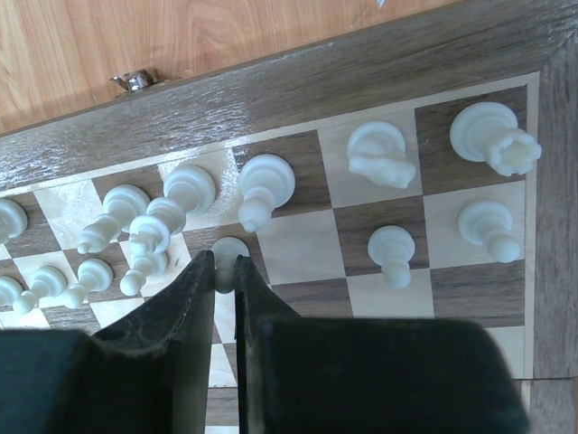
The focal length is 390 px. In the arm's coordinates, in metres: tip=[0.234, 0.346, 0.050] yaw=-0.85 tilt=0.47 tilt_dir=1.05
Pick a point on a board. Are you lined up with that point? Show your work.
Board: at (282, 106)
Spot straight below the gripper: (228, 252)
Error right in the picture: about 0.020 m
Error up in the picture: about 0.057 m
Picture right, in the arm's axes = (cos(yaw), sin(yaw)) = (cos(-0.85), sin(-0.85)) = (0.660, -0.751)
Picture up, in the arm's axes = (-sin(yaw), cos(yaw)) = (0.751, 0.660)
Move = error right * picture right + error up * picture up = 0.020 * (0.660, -0.751) + 0.057 * (0.751, 0.660) = (0.056, 0.023) m
Target = tip + move = (0.234, 0.346) + (0.056, 0.023) = (0.290, 0.369) m
Distance to move = sqrt(0.056^2 + 0.023^2) = 0.061 m
Lined up (within 0.02 m)? 0.061 >= 0.02, so no
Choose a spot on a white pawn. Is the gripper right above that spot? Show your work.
White pawn: at (266, 176)
Spot straight below the gripper: (228, 252)
Error right in the picture: about 0.016 m
Error up in the picture: about 0.035 m
Picture right, in the arm's axes = (cos(yaw), sin(yaw)) = (cos(-0.85), sin(-0.85)) = (0.660, -0.751)
Picture up, in the arm's axes = (-sin(yaw), cos(yaw)) = (0.751, 0.660)
Move = error right * picture right + error up * picture up = 0.016 * (0.660, -0.751) + 0.035 * (0.751, 0.660) = (0.037, 0.011) m
Target = tip + move = (0.234, 0.346) + (0.037, 0.011) = (0.271, 0.357) m
Distance to move = sqrt(0.037^2 + 0.011^2) = 0.039 m
Lined up (within 0.02 m)? 0.039 >= 0.02, so no
